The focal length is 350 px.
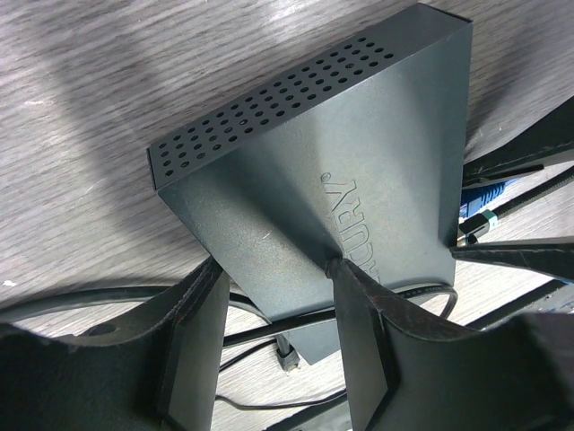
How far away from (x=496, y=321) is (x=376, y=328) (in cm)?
38.7

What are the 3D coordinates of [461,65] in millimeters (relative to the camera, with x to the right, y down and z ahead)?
(51, -44, 102)

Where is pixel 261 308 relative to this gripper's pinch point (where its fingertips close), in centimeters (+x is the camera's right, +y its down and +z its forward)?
(-0.8, 2.0, 0.1)

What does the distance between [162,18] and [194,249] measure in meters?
0.086

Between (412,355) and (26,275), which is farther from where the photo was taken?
(26,275)

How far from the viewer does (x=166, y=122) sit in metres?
0.108

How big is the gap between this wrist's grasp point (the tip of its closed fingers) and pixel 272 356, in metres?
0.118

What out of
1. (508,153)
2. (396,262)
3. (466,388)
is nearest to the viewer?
(466,388)

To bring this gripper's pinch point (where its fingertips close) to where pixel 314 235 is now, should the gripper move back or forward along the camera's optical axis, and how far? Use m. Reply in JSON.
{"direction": "back", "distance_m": 0.019}

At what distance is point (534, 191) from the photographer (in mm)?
191

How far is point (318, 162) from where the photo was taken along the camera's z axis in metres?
0.108

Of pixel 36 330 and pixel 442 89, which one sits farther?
pixel 36 330

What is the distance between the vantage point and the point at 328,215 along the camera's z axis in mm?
126

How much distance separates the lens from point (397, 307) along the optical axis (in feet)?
0.289

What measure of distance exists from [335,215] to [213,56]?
0.066m

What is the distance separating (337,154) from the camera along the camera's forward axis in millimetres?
108

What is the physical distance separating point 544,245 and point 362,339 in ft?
0.283

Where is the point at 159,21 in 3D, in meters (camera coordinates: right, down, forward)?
(-0.033, -0.051, 0.090)

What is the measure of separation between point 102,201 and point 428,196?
12.1 centimetres

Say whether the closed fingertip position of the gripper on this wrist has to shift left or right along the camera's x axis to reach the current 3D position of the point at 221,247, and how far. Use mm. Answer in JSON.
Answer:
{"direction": "left", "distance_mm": 19}

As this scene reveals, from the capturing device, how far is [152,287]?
0.498 feet

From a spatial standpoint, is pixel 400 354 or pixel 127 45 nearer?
pixel 400 354

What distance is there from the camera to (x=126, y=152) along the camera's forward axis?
4.30 inches

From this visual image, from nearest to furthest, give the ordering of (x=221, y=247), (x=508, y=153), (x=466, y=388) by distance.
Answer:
(x=466, y=388) < (x=221, y=247) < (x=508, y=153)

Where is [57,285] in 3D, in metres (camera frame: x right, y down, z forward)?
(-0.088, 0.026, 0.133)

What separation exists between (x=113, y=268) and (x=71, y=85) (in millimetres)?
73

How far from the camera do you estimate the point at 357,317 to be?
97mm
